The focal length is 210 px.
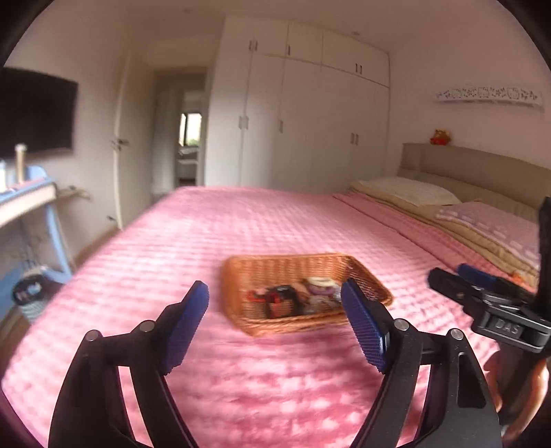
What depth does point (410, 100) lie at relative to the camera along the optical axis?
168.1cm

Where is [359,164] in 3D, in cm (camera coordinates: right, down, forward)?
(98.8, -74.8, 226.8)

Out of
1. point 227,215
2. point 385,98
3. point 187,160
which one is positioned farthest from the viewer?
point 187,160

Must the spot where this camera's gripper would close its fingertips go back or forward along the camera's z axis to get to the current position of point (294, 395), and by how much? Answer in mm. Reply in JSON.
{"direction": "forward", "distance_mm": 73}

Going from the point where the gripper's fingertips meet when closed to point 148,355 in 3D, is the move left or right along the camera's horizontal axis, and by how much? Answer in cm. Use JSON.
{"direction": "left", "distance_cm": 4.9}

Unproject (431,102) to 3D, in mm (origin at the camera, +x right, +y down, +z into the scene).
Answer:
(1551, -1251, 1391)

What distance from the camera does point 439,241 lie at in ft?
2.412

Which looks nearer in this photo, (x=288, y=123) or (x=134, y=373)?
(x=134, y=373)

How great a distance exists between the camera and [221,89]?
68.54 inches

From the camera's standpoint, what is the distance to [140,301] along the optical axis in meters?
0.317

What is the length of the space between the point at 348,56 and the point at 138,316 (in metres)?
2.848

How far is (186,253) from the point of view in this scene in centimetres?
51.1

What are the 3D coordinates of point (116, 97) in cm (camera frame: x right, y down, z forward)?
(-159.4, -131.6, 136.2)

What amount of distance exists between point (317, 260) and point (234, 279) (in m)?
0.185

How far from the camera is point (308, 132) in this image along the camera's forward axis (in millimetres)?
2058

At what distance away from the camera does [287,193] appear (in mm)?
1423

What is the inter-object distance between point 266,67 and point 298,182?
131.8 centimetres

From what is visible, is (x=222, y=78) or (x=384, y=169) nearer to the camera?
(x=222, y=78)

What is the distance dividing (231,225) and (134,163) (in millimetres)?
2165

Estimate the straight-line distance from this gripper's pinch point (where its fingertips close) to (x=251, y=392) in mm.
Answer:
185

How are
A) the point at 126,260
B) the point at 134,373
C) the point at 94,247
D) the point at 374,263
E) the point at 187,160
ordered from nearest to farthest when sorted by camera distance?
the point at 134,373 < the point at 126,260 < the point at 374,263 < the point at 94,247 < the point at 187,160

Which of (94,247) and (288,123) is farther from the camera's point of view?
(288,123)

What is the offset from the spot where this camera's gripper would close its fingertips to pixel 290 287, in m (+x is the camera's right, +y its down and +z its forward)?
(0.025, 0.066, 0.218)

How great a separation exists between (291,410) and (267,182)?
2.118 m

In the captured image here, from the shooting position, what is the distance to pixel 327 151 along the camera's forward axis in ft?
7.106

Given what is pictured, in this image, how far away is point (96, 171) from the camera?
138.8cm

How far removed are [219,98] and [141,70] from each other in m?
1.163
